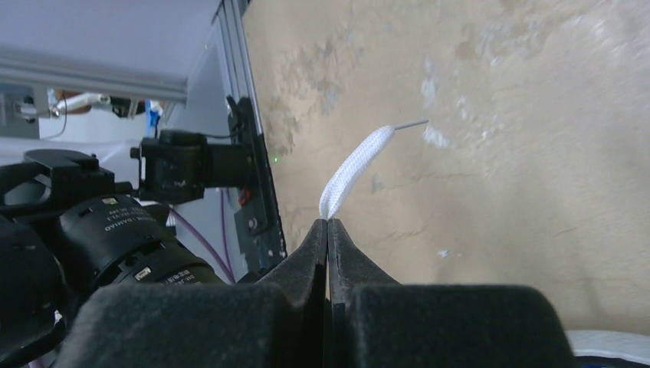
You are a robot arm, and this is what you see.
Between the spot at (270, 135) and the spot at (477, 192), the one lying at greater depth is the spot at (270, 135).
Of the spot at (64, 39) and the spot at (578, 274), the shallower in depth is the spot at (578, 274).
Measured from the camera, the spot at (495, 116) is 8.4 inches away.
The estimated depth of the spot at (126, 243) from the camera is 6.7 inches.
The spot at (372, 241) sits 12.0 inches from the camera.
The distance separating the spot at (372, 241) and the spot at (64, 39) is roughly 24.9 inches.
